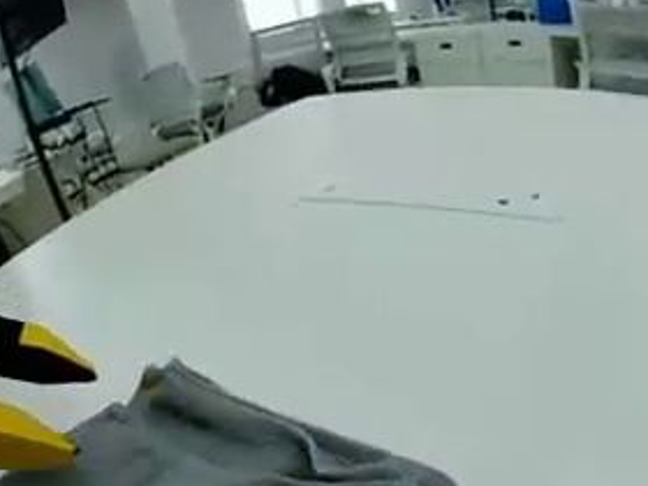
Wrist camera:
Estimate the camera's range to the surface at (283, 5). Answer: 18.3 ft
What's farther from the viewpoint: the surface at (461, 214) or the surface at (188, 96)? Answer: The surface at (188, 96)
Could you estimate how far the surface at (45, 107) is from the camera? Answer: 5.5 ft
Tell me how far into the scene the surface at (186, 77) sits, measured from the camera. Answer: 11.2 ft
